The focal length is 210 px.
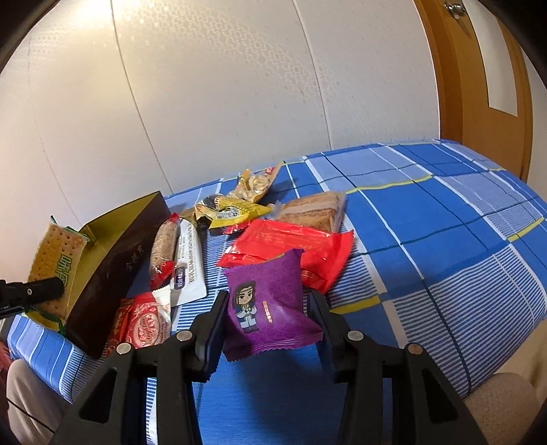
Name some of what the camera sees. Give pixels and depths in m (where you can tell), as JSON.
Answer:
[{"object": "purple snack packet", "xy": [267, 305], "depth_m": 0.094}, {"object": "wooden door", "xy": [479, 86]}]

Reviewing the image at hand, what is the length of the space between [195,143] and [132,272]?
30.9 cm

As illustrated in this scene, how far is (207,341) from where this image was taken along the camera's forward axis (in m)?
0.074

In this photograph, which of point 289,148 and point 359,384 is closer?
point 359,384

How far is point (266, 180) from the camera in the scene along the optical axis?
27.6 centimetres

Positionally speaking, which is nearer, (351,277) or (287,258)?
(287,258)

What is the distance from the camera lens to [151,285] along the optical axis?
0.652 feet

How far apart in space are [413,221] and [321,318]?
0.540 feet

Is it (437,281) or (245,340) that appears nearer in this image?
(245,340)

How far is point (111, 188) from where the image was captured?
1.434 ft

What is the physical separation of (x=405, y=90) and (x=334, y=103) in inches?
8.23

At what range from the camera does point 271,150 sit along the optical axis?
43.2cm

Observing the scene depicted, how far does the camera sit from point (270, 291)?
9.9 centimetres

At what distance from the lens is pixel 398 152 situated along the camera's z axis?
0.320m

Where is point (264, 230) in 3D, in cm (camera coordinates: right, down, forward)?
(-0.4, -0.7, 20.1)

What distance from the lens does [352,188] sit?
0.259 m

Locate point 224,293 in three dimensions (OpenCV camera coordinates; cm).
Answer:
(-2.4, 3.0, 11.1)

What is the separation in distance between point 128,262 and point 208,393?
7.56 inches
